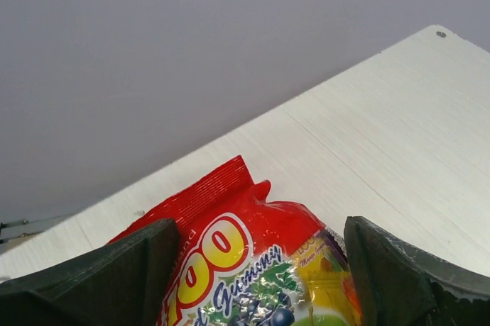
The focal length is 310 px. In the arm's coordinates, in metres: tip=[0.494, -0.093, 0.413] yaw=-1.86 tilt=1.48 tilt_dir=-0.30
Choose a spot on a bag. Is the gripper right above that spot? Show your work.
Bag: at (221, 213)
Going straight down, the gripper lands at: (262, 224)
Gap right in the picture ≈ -0.019 m
Gap up in the picture ≈ 0.002 m
Picture right, in the arm's axes = (cos(yaw), sin(yaw)) = (cos(-1.86), sin(-1.86)) = (-0.285, -0.958)
Picture up, in the arm's axes = (-sin(yaw), cos(yaw)) = (0.958, -0.285)
Move = gap right × picture right + gap up × picture up = -0.019 × (-0.285, -0.958) + 0.002 × (0.958, -0.285) = (0.007, 0.018) m
Goal = tip + move = (0.494, -0.093) + (0.007, 0.018) = (0.501, -0.075) m
Length of the move = √(0.007² + 0.018²) = 0.019 m
Lined up (within 0.02 m)? 0.019 < 0.02, so yes
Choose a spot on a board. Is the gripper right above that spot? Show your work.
Board: at (412, 120)
Going straight down, the gripper lands at: (262, 224)
Gap right in the picture ≈ 0.134 m
Gap up in the picture ≈ 0.132 m
Picture right, in the arm's axes = (cos(yaw), sin(yaw)) = (cos(-1.86), sin(-1.86)) = (-0.285, -0.958)
Picture up, in the arm's axes = (-sin(yaw), cos(yaw)) = (0.958, -0.285)
Move = gap right × picture right + gap up × picture up = 0.134 × (-0.285, -0.958) + 0.132 × (0.958, -0.285) = (0.088, -0.166) m
Goal = tip + move = (0.494, -0.093) + (0.088, -0.166) = (0.582, -0.259) m
Length of the move = √(0.088² + (-0.166)²) = 0.188 m
Lined up (within 0.02 m)? 0.188 ≥ 0.02, so no
